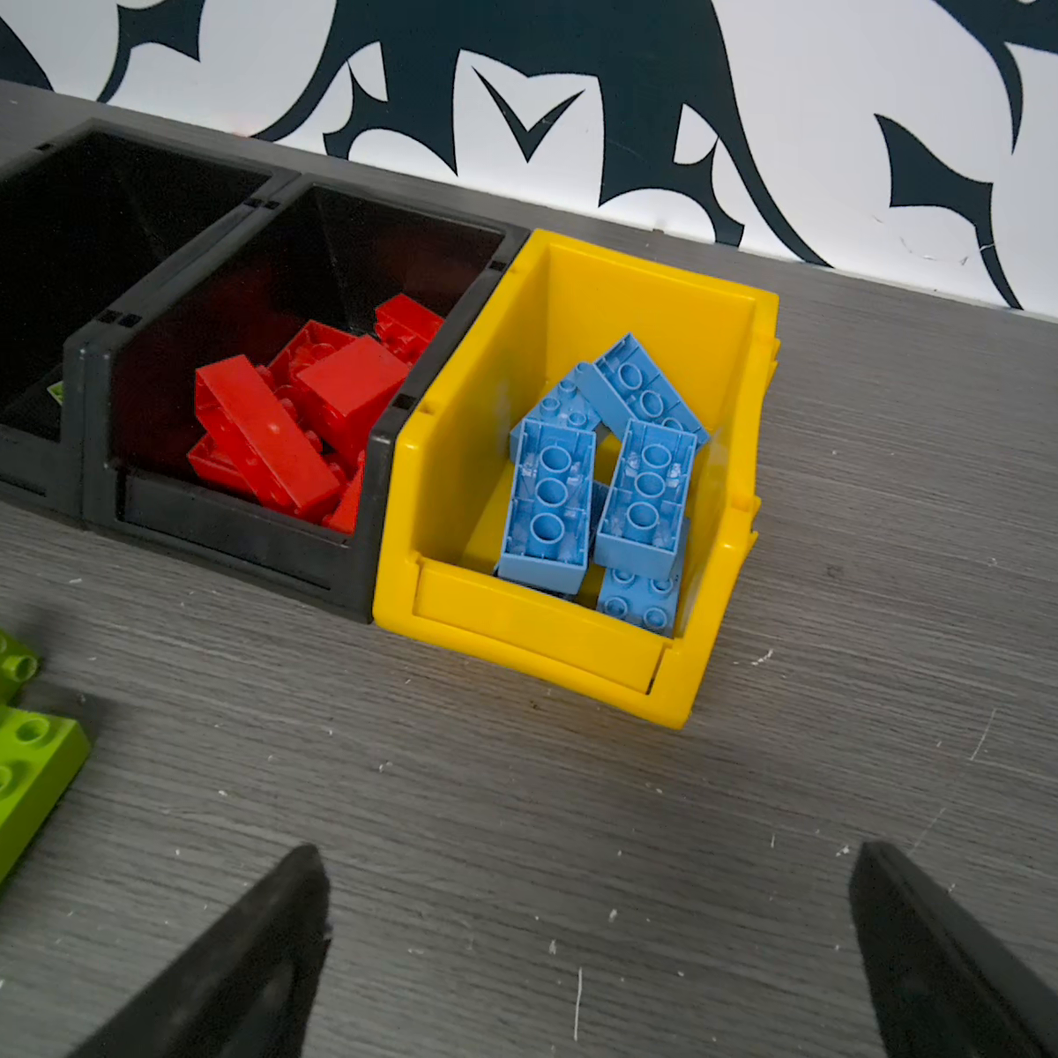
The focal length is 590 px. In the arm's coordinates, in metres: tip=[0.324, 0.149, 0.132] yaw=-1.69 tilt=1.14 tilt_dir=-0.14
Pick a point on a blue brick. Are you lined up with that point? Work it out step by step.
Blue brick: at (547, 526)
Where the gripper would land, going straight down: (577, 956)
Offset right in the picture ~ -0.014 m
Offset up in the picture ~ 0.126 m
Picture right, in the arm's axes = (cos(yaw), sin(yaw)) = (cos(-1.69), sin(-1.69)) = (-0.119, -0.993)
Picture up, in the arm's axes = (-sin(yaw), cos(yaw)) = (0.993, -0.119)
Move = offset right * picture right + offset up * picture up = -0.014 * (-0.119, -0.993) + 0.126 * (0.993, -0.119) = (0.127, -0.001) m
Target = tip + move = (0.324, 0.149) + (0.127, -0.001) = (0.451, 0.148) m
Length of the move = sqrt(0.127**2 + (-0.001)**2) = 0.127 m
Lined up (within 0.02 m)? 0.127 >= 0.02, so no
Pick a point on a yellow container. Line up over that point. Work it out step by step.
Yellow container: at (577, 292)
Where the gripper would land, going straight down: (577, 956)
Offset right in the picture ~ -0.004 m
Offset up in the picture ~ 0.245 m
Picture right, in the arm's axes = (cos(yaw), sin(yaw)) = (cos(-1.69), sin(-1.69)) = (-0.119, -0.993)
Picture up, in the arm's axes = (-sin(yaw), cos(yaw)) = (0.993, -0.119)
Move = offset right * picture right + offset up * picture up = -0.004 * (-0.119, -0.993) + 0.245 * (0.993, -0.119) = (0.244, -0.025) m
Target = tip + move = (0.324, 0.149) + (0.244, -0.025) = (0.568, 0.124) m
Length of the move = sqrt(0.244**2 + (-0.025)**2) = 0.245 m
Lined up to begin with (within 0.02 m)? 0.245 >= 0.02, so no
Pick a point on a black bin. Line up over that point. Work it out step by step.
Black bin: at (342, 248)
Where the gripper would land, going straight down: (577, 956)
Offset right in the picture ~ -0.127 m
Offset up in the picture ~ 0.284 m
Picture right, in the arm's axes = (cos(yaw), sin(yaw)) = (cos(-1.69), sin(-1.69)) = (-0.119, -0.993)
Picture up, in the arm's axes = (-sin(yaw), cos(yaw)) = (0.993, -0.119)
Move = offset right * picture right + offset up * picture up = -0.127 * (-0.119, -0.993) + 0.284 * (0.993, -0.119) = (0.297, 0.092) m
Target = tip + move = (0.324, 0.149) + (0.297, 0.092) = (0.621, 0.241) m
Length of the move = sqrt(0.297**2 + 0.092**2) = 0.311 m
Lined up to begin with (within 0.02 m)? 0.311 >= 0.02, so no
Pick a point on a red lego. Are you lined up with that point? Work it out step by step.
Red lego: at (406, 324)
Where the gripper would land, going straight down: (577, 956)
Offset right in the picture ~ -0.092 m
Offset up in the picture ~ 0.252 m
Picture right, in the arm's axes = (cos(yaw), sin(yaw)) = (cos(-1.69), sin(-1.69)) = (-0.119, -0.993)
Picture up, in the arm's axes = (-sin(yaw), cos(yaw)) = (0.993, -0.119)
Move = offset right * picture right + offset up * picture up = -0.092 * (-0.119, -0.993) + 0.252 * (0.993, -0.119) = (0.261, 0.061) m
Target = tip + move = (0.324, 0.149) + (0.261, 0.061) = (0.585, 0.210) m
Length of the move = sqrt(0.261**2 + 0.061**2) = 0.268 m
Lined up (within 0.02 m)? 0.268 >= 0.02, so no
